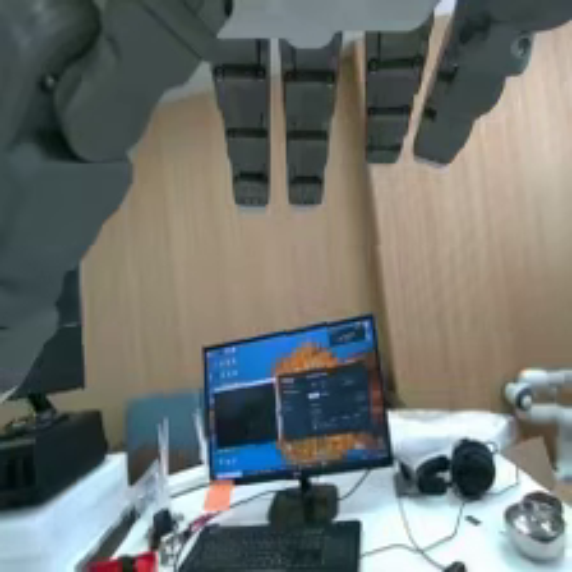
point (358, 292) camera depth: 9 ft
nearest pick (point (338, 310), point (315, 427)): Point (315, 427)
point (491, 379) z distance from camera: 8 ft
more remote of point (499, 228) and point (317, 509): Point (499, 228)
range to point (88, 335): 9 ft
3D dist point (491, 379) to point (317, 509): 7 ft
